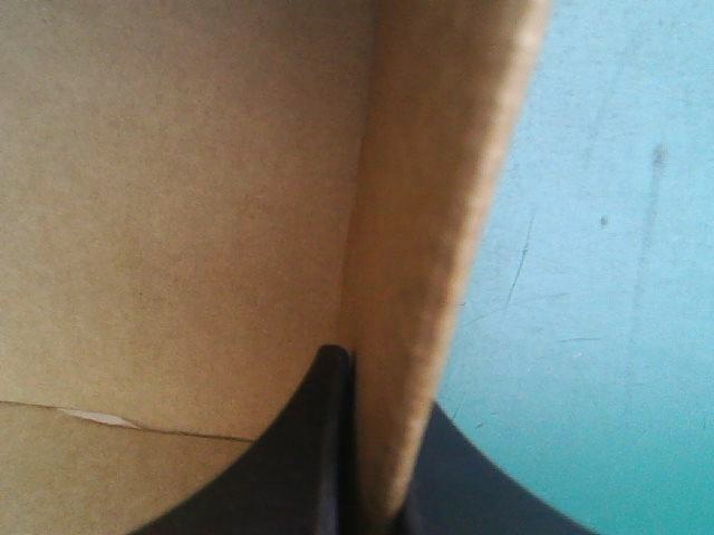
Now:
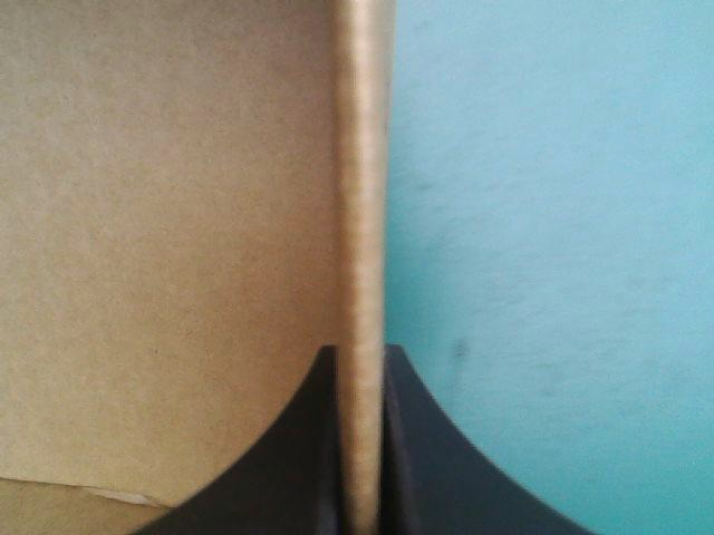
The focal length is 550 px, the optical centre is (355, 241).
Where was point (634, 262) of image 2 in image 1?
out of view
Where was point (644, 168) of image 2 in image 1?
out of view
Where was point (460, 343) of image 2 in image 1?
[656, 152]
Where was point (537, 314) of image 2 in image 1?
out of view
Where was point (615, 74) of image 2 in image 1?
out of view
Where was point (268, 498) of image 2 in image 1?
on the gripper
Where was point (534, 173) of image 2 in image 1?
out of view
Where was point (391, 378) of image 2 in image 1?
on the gripper
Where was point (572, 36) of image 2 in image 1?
out of view
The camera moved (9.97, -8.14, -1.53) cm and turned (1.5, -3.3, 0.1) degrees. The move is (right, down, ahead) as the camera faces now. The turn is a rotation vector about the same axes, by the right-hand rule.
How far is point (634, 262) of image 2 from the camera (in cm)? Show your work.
In image 1: out of view, so can't triangulate
Depth ≈ 25.1 cm
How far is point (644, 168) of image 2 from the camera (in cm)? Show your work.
In image 1: out of view, so can't triangulate
Depth ≈ 24.7 cm
